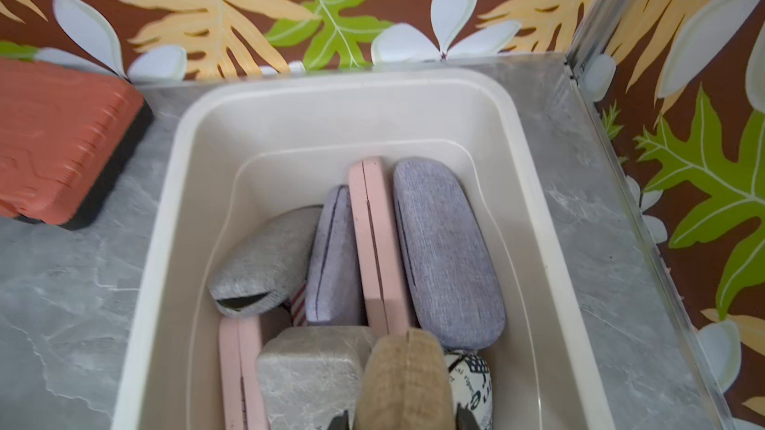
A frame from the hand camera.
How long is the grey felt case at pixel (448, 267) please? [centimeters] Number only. 14.9
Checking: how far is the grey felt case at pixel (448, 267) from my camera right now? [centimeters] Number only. 20.9
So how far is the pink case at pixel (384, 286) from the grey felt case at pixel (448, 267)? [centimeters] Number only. 4.7
